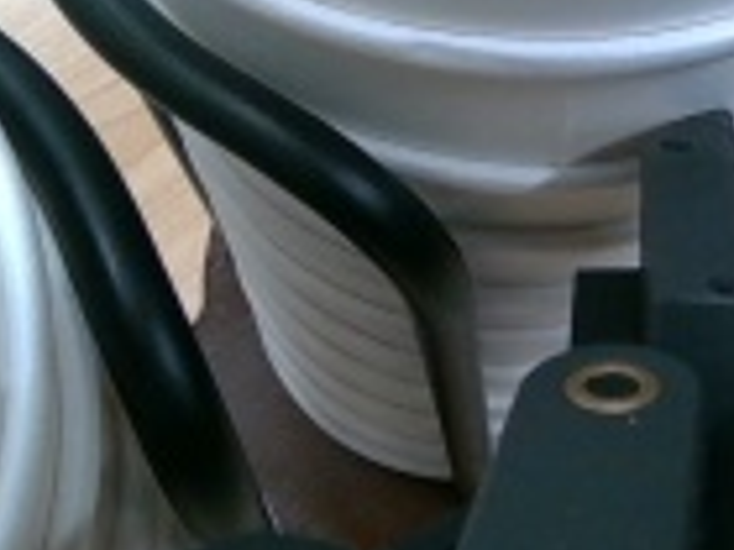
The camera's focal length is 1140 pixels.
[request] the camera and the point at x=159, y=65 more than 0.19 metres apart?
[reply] nope
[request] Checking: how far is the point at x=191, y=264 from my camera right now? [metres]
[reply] ~0.249 metres
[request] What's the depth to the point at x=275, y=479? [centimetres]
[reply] ~21.0 centimetres
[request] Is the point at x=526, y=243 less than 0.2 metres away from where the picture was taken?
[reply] yep
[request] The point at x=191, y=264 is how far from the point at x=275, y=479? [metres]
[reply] ~0.058 metres
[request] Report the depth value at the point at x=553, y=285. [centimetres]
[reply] ~12.0 centimetres
